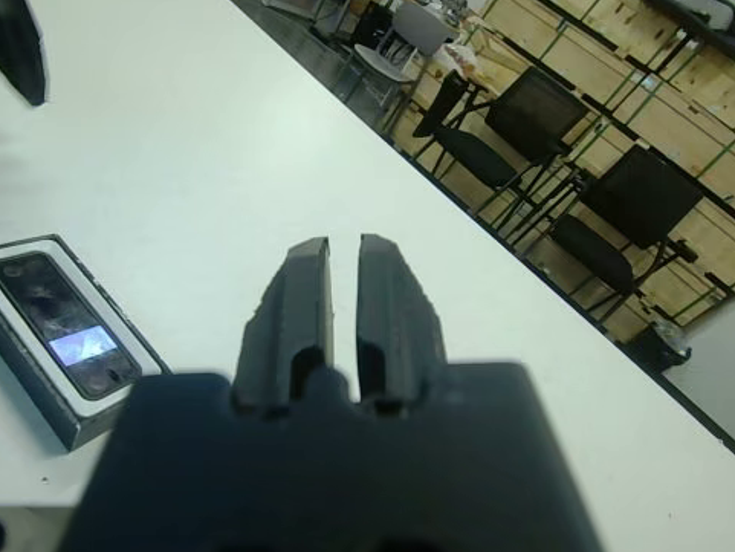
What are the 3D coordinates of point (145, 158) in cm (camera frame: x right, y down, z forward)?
(-18.1, -9.6, 35.8)

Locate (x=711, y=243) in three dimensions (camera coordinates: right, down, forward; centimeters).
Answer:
(169.1, -15.9, 231.7)

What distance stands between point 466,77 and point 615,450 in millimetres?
2310

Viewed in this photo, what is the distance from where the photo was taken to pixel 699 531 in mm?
422

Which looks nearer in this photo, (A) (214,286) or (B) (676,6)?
(A) (214,286)

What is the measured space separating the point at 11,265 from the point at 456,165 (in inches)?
100.78

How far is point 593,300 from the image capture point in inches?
95.44

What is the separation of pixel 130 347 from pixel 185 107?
31.9cm

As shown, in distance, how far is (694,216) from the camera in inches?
92.28

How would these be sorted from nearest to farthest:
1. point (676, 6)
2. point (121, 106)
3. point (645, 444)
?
1. point (121, 106)
2. point (645, 444)
3. point (676, 6)

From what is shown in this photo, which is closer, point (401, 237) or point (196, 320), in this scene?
point (196, 320)

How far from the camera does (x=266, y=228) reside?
0.38 m

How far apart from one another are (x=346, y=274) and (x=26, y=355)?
9.82 inches

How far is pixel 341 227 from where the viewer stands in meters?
0.45

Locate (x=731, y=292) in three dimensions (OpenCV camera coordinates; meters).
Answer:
(1.769, 0.081, 2.296)

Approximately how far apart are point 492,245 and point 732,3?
241.8 cm

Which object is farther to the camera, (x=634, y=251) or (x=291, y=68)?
(x=634, y=251)

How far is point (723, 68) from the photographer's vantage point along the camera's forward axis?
2.24 meters

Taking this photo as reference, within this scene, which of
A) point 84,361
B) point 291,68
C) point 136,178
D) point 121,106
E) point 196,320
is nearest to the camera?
point 84,361

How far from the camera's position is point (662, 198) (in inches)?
87.80

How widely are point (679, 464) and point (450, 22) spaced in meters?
3.19

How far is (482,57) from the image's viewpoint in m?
2.79

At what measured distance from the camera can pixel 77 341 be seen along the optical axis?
203mm
